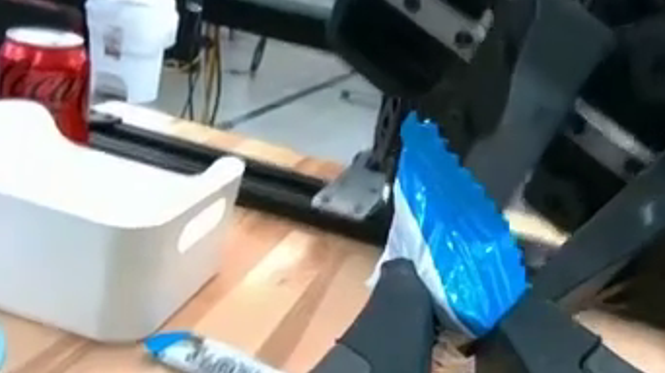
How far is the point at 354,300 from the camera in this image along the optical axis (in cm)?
46.0

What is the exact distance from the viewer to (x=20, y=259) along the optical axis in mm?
361

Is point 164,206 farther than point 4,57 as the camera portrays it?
No

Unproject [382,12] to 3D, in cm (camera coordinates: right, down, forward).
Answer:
(1.5, -5.3, 18.9)

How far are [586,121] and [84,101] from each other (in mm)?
455

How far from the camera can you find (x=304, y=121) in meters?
3.676

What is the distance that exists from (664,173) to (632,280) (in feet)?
0.112

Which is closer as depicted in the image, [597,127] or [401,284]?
[401,284]

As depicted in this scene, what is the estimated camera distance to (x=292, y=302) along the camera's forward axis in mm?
444

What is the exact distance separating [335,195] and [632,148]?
42.0cm

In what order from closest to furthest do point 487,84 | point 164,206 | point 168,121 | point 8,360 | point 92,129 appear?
point 487,84
point 8,360
point 164,206
point 92,129
point 168,121

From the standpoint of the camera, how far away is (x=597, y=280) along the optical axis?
0.400ft

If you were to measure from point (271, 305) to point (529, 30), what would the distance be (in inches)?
12.64

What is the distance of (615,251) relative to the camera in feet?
0.399

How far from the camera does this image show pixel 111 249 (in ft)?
1.115

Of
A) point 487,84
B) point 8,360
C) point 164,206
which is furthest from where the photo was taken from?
point 164,206

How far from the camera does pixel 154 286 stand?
368 millimetres

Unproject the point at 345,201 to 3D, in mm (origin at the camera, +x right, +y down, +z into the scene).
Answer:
(13, 13, 567)

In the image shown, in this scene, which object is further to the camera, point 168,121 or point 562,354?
point 168,121

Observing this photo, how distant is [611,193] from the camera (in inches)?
6.83

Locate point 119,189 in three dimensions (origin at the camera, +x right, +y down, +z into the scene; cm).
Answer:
(-15.6, 0.2, 48.2)

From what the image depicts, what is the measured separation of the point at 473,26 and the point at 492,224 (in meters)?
0.098

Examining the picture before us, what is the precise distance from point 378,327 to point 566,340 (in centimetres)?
2.3
